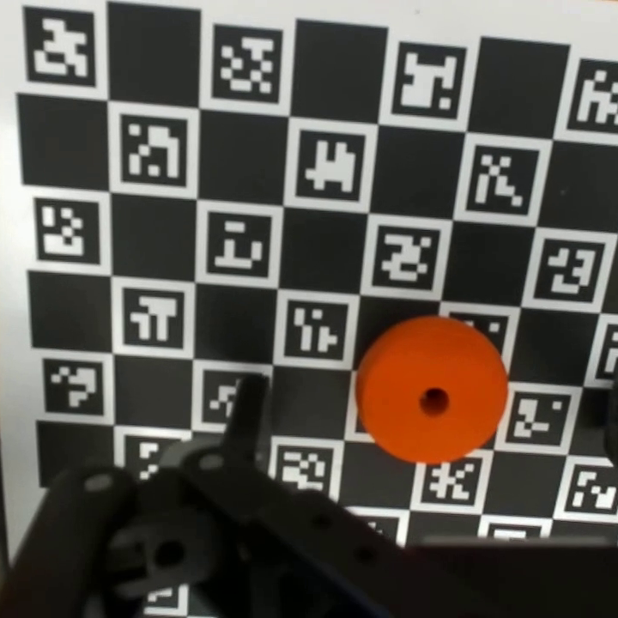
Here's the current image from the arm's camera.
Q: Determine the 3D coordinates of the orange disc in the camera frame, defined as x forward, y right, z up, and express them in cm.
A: (14.9, 2.6, -1.3)
